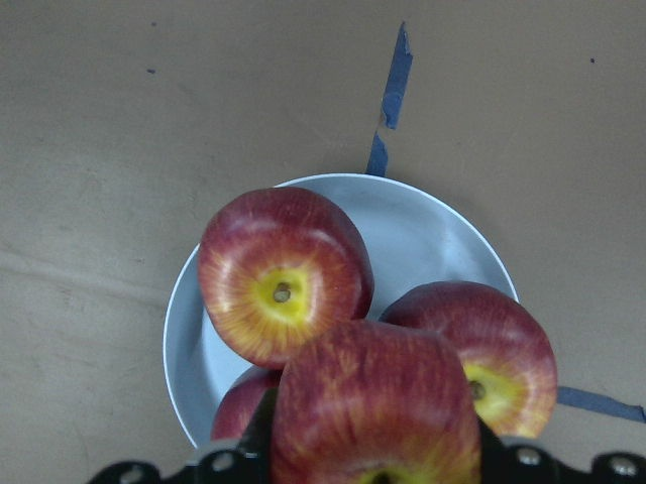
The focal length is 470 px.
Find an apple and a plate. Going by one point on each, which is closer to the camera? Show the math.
Apple: at (286, 271), depth ≈ 18.4 cm
Plate: at (420, 242), depth ≈ 24.5 cm
Comparison: 18.4 < 24.5
Answer: apple
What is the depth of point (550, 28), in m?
0.236
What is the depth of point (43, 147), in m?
0.252
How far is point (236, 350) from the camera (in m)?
0.191
